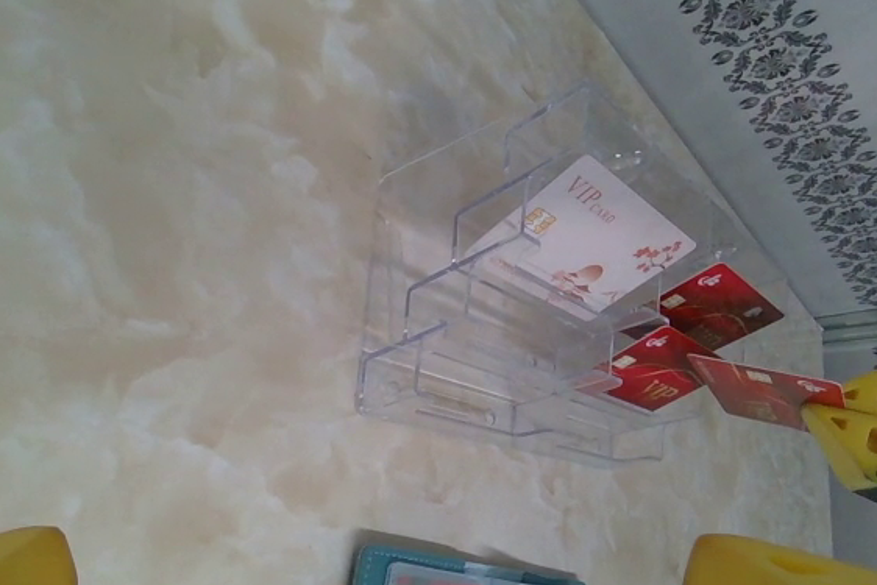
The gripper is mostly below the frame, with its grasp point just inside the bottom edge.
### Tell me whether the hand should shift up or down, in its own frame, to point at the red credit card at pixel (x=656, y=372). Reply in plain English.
To aim directly at the red credit card at pixel (x=656, y=372), the end effector must shift, in its own frame, down.

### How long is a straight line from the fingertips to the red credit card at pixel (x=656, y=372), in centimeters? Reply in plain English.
Measured at the fingertips, my distance to the red credit card at pixel (x=656, y=372) is 25.4 cm.

